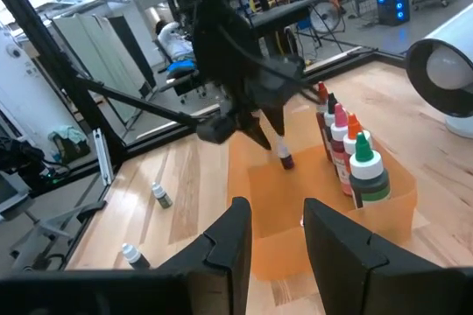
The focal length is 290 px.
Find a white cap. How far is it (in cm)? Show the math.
Position in the image: (131, 254)
Endpoints: (123, 245), (137, 260)
Size in the image = sqrt((137 - 123)^2 + (260 - 245)^2) = 21 px
Actual size: about 2.7 cm
Distance from the camera = focal length * actual size / size in the image = 290 * 2.7 / 21 = 37.3 cm
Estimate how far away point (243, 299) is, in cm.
8.0
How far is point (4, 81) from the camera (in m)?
3.299
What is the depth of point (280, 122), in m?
0.430
